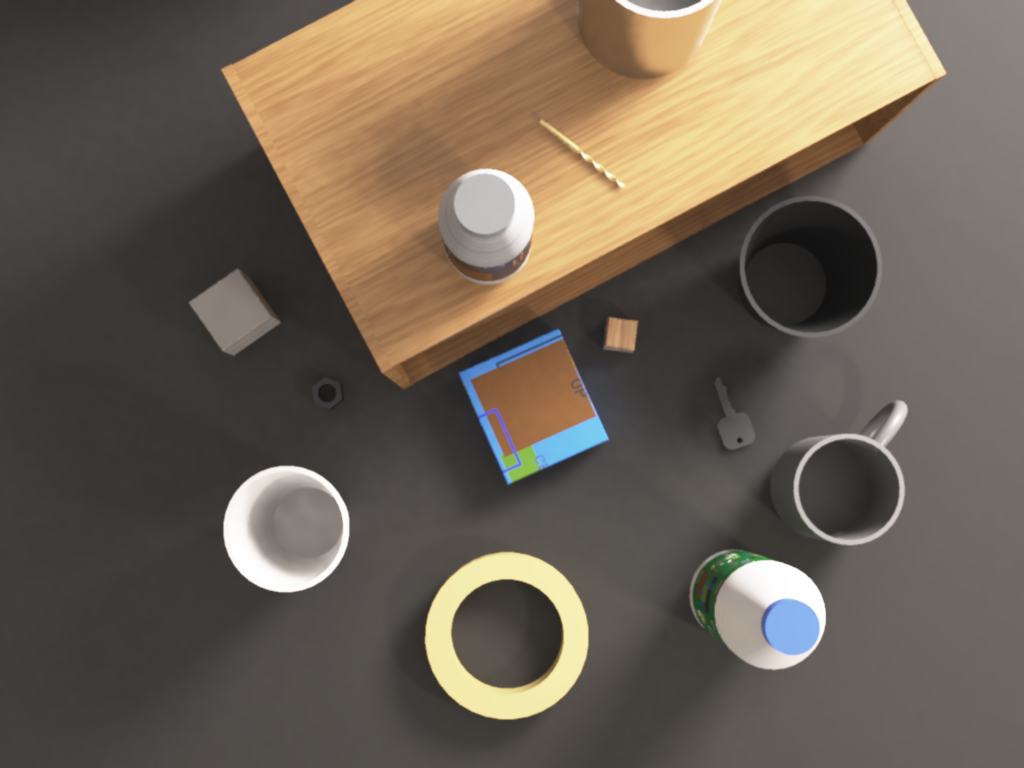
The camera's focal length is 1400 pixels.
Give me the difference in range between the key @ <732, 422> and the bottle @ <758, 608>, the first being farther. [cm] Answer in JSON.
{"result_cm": 17}
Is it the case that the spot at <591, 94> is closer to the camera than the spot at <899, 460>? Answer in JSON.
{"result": true}
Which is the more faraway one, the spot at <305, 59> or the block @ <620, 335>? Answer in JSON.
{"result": "block @ <620, 335>"}
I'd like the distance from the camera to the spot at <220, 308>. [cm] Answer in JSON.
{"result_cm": 92}
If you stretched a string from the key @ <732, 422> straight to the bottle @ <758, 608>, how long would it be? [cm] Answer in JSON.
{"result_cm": 20}
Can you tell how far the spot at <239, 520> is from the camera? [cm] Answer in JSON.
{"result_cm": 87}
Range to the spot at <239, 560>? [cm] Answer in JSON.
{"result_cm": 85}
